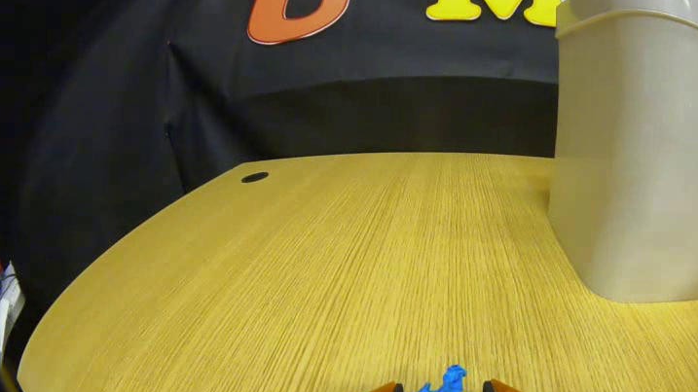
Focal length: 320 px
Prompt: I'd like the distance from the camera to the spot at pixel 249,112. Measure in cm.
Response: 66.4 centimetres

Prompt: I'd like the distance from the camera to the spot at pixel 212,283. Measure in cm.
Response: 28.3 centimetres

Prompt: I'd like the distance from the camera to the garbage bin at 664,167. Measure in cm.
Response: 10.7 centimetres

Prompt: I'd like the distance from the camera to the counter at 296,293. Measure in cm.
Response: 24.8 centimetres

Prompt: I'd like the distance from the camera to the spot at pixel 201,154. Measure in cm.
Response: 72.4 centimetres

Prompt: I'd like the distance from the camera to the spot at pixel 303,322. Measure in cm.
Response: 21.2 centimetres

